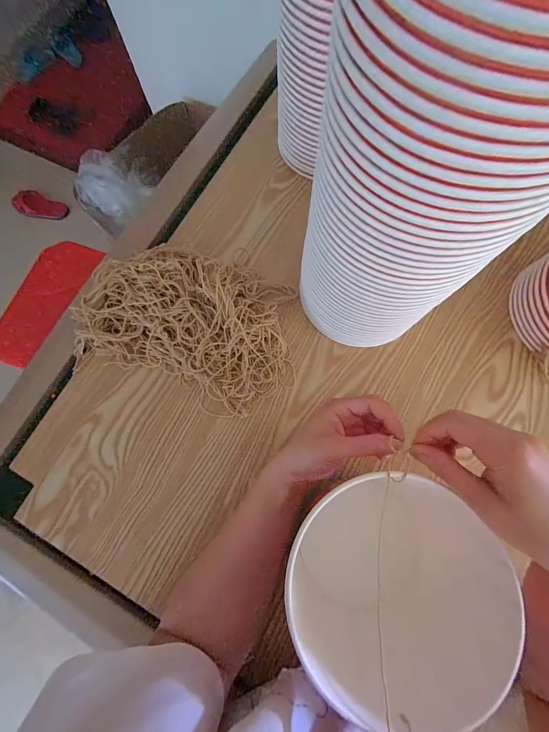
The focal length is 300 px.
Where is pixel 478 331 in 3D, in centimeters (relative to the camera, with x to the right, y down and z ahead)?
(26.5, -4.5, 39.2)

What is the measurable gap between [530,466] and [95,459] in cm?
42.0

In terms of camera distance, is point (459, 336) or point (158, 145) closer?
point (459, 336)

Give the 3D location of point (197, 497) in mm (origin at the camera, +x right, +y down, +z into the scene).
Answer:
(-91, 155, 356)

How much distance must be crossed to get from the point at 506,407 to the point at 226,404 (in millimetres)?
344

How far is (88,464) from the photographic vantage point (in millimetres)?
363

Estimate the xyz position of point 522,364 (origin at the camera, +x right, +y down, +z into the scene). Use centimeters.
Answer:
(31.2, -0.2, 38.0)

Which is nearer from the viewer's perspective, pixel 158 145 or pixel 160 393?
pixel 160 393

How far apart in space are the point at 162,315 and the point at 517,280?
1.524 ft

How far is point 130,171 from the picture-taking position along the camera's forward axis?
0.76 metres

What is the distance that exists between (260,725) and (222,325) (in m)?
0.33

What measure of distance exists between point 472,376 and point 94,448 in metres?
0.48

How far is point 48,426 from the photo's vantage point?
37.3 centimetres

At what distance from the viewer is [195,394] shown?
1.249 ft

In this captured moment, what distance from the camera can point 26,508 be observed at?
1.166ft

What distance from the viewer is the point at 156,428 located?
376 millimetres

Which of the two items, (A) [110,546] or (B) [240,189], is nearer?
(A) [110,546]

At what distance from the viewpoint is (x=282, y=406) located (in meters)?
0.38

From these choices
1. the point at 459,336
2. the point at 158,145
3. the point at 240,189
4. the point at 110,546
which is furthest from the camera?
the point at 158,145

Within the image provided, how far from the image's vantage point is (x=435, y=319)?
395mm

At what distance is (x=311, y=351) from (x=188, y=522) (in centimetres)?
25.3

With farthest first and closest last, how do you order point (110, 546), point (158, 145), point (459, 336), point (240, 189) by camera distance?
point (158, 145) → point (240, 189) → point (459, 336) → point (110, 546)

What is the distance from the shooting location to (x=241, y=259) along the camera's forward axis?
0.42 m
